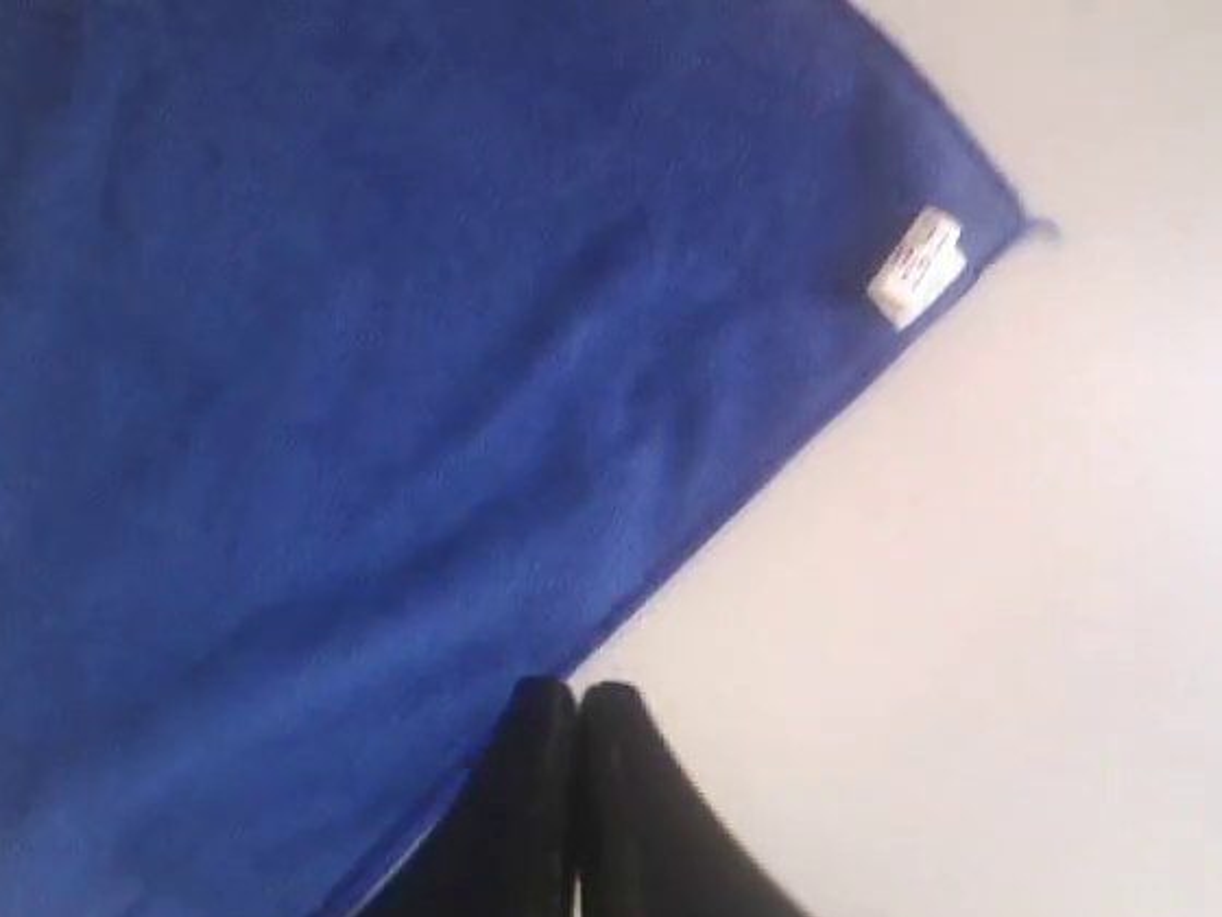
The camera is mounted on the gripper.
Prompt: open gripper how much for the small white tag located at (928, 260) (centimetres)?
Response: 1.7 centimetres

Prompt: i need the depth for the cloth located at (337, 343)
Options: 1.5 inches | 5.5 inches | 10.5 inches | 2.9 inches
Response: 10.5 inches

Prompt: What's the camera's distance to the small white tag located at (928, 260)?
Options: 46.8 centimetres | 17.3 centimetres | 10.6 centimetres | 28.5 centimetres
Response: 28.5 centimetres

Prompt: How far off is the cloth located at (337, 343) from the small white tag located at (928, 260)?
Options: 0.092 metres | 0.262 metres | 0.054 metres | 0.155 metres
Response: 0.155 metres

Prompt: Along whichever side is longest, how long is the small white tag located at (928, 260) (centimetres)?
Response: 3.1 centimetres

